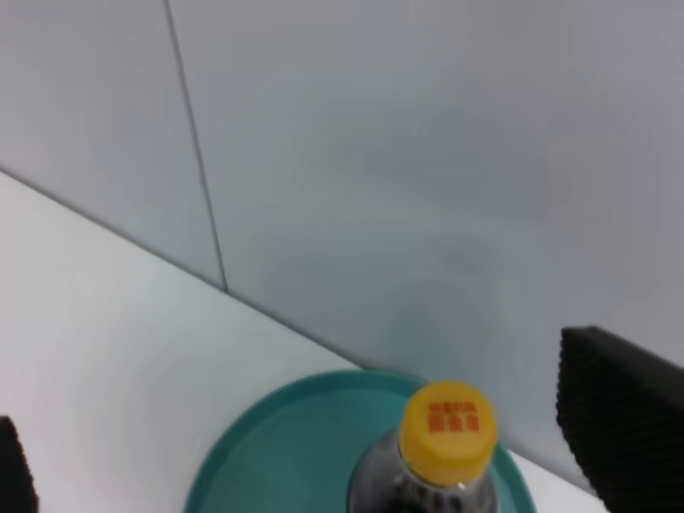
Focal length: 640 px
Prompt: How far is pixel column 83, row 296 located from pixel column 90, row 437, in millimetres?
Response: 109 millimetres

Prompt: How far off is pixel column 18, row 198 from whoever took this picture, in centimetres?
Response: 51.7 centimetres

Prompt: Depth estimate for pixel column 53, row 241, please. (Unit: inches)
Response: 19.4 inches

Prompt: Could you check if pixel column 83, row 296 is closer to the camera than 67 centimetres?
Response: Yes

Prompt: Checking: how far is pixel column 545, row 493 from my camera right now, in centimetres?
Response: 38.9 centimetres

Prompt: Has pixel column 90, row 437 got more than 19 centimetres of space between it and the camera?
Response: Yes

